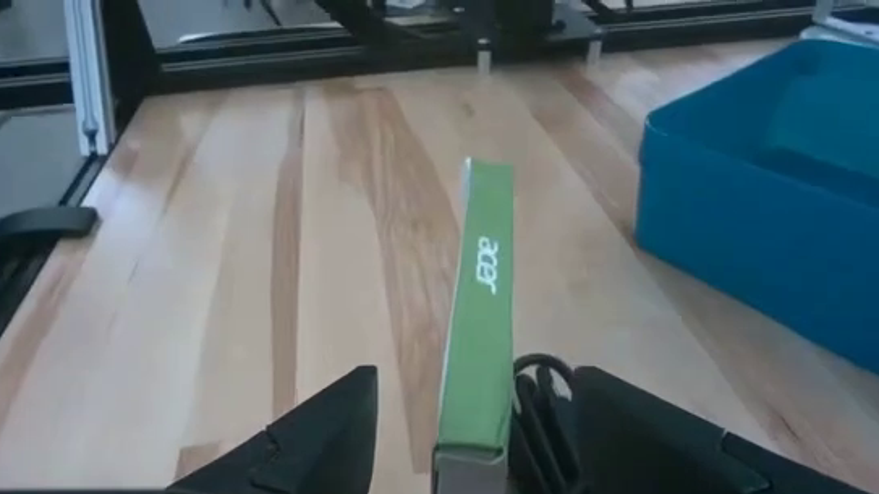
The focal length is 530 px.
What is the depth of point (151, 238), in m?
0.303
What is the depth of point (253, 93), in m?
0.462
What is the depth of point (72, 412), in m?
0.214
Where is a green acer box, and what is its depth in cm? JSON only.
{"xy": [470, 462], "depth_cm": 10.1}
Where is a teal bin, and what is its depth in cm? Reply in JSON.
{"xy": [790, 195], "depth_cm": 20.5}
